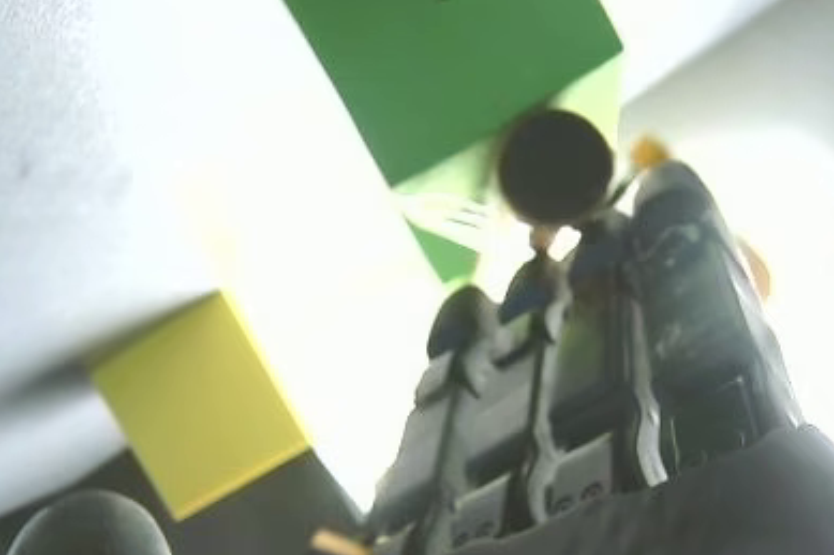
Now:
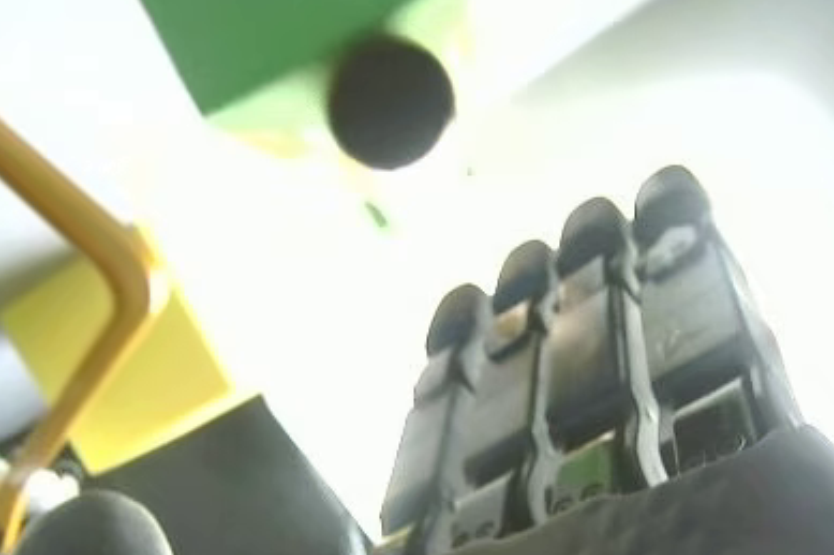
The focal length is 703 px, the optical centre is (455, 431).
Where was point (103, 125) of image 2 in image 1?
[216, 211]
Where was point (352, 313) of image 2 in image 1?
[395, 362]
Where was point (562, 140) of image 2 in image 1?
hidden
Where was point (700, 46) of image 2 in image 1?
[723, 107]
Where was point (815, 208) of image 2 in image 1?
out of view
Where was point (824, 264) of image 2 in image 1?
out of view
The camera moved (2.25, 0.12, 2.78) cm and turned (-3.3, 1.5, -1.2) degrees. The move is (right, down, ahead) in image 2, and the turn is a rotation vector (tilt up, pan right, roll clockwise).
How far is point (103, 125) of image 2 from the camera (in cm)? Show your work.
Match in image 1: (216, 211)
Lens distortion: small
Corrected for the turn = (216, 211) rotated by (3.3, -1.5, 1.2) degrees = (195, 158)
Parallax in x = 195 - 103 = 92 px
Pixels from centre = 195 - 455 = -260 px
Depth = (focal length * move right - pixels from centre * move ahead) / parallax = (703 * 2.25 - (-260) * 2.78) / 92 = (1581.75 - (-722.8)) / 92 = 2304.55 / 92 = 25.0 cm
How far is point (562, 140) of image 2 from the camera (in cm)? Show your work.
Match in image 1: hidden, so can't triangulate
Depth ≈ 58.0 cm
